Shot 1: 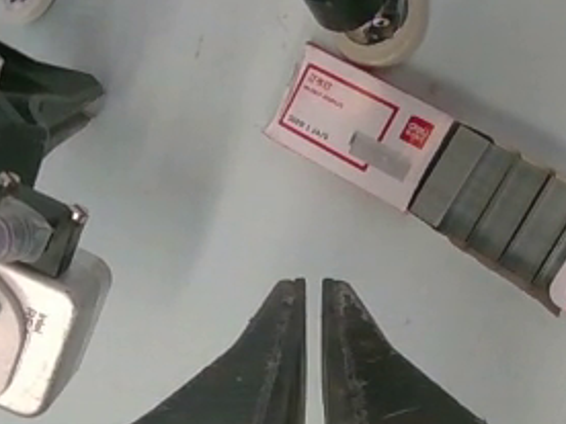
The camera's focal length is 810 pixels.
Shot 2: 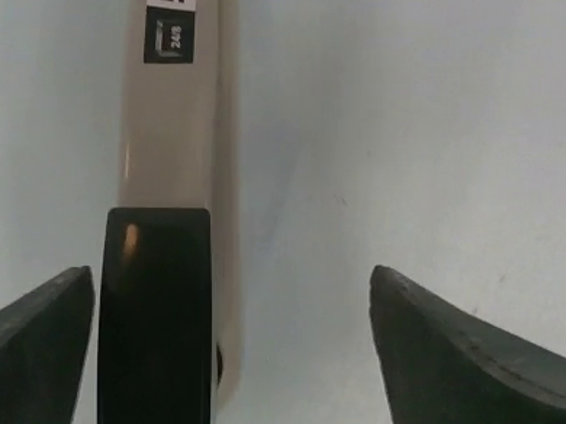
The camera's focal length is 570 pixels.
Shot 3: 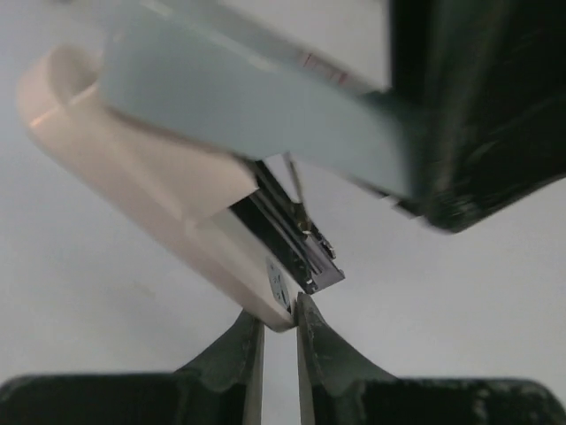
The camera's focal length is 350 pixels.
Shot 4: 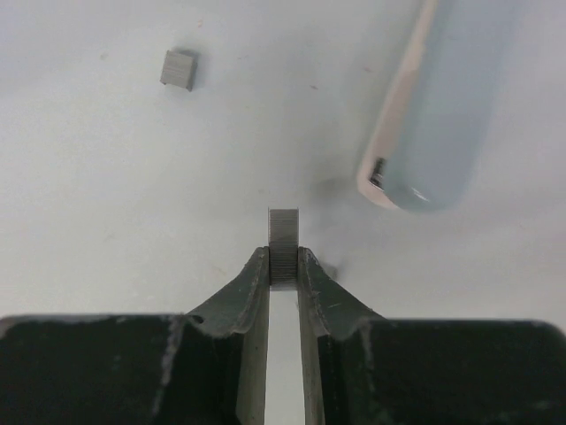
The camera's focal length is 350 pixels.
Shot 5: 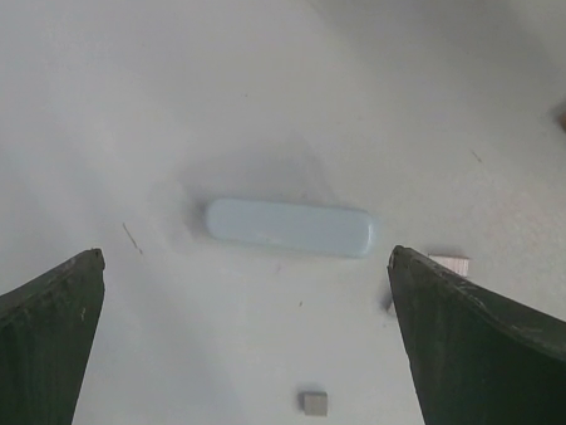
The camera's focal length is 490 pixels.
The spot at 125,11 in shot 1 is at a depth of 36 cm.
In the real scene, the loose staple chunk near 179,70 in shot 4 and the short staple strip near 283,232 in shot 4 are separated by 9 cm, point to point.
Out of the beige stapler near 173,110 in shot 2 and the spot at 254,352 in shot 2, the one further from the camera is the spot at 254,352 in shot 2.
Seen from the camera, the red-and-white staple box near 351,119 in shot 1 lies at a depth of 29 cm.
